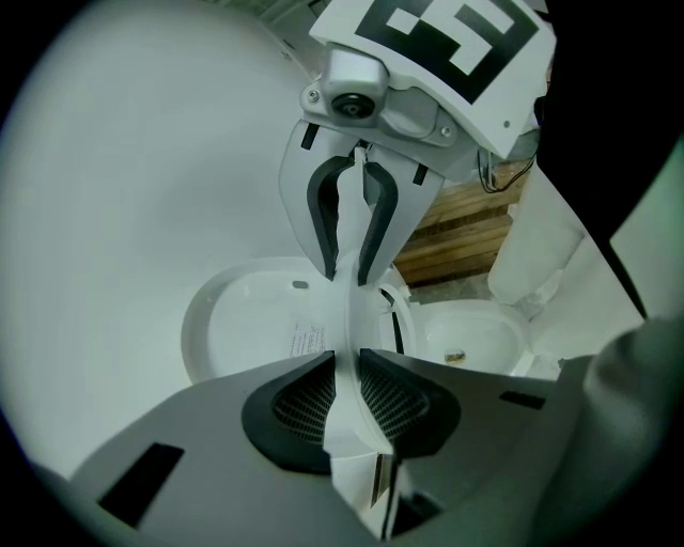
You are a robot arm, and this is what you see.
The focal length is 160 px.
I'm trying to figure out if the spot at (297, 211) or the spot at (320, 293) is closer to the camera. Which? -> The spot at (297, 211).
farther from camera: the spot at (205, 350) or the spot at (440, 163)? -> The spot at (205, 350).
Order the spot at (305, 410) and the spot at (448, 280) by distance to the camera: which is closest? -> The spot at (305, 410).
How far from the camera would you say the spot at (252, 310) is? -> 10.8 inches.
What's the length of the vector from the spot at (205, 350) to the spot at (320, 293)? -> 10.6 inches.
